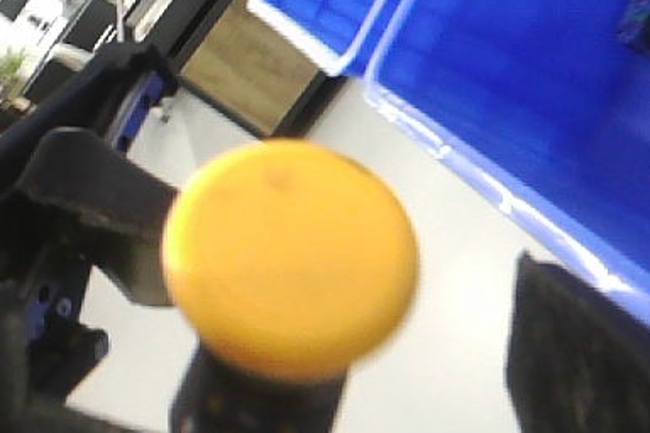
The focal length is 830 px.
(1) The yellow button @ column 286, row 244 is the target. How far do I shift sideways and vertically to align in metres? Leave out the unit. Count left and up as positive.
Solution: -0.002, +0.009
(2) Teleop check — nudging the hand 0.02 meters forward, would it still be short of the yellow button @ column 286, row 244?
Solution: no
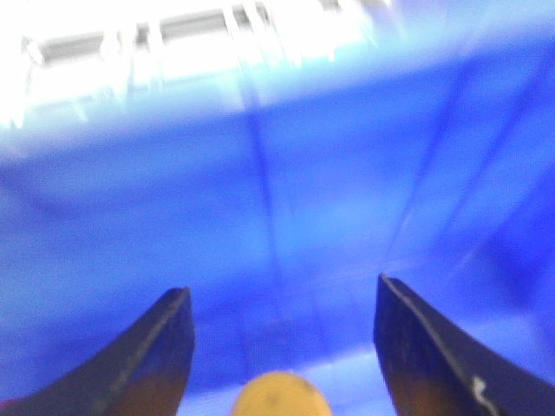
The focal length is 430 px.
(3) The yellow button @ column 278, row 393 is the target. How far do I shift sideways and vertically to align in metres? Leave out the unit. Use signs: + is left and up.
Solution: +0.002, -0.066
(4) Teleop check — nudging the hand 0.06 meters forward, would it still be short of the yellow button @ column 278, row 393?
Solution: no
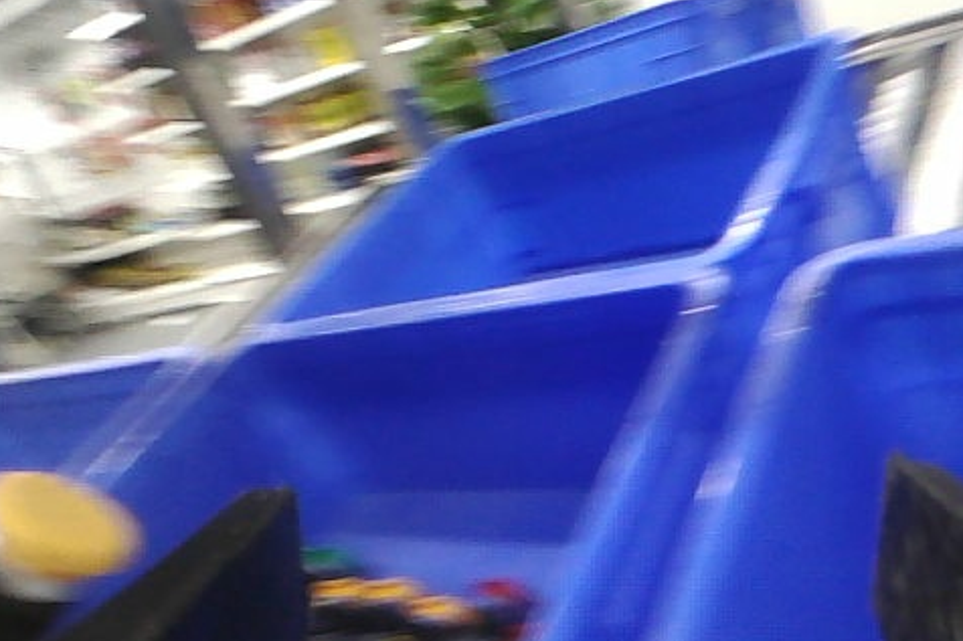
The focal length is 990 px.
(5) Teleop check — nudging the hand 0.085 meters forward, would it still be short of the yellow button @ column 59, row 530?
Solution: yes
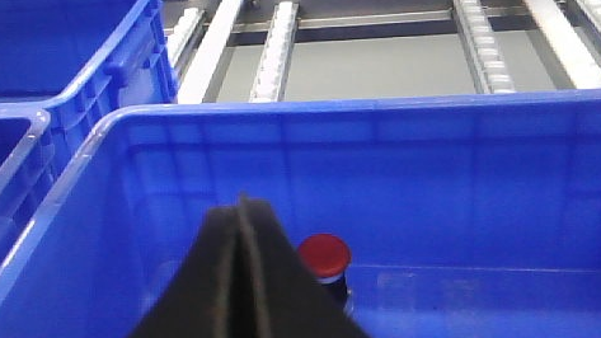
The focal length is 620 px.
(6) Teleop check — nudging the hand 0.7 meters forward, would it still be short of the red button @ column 324, row 253?
Solution: no
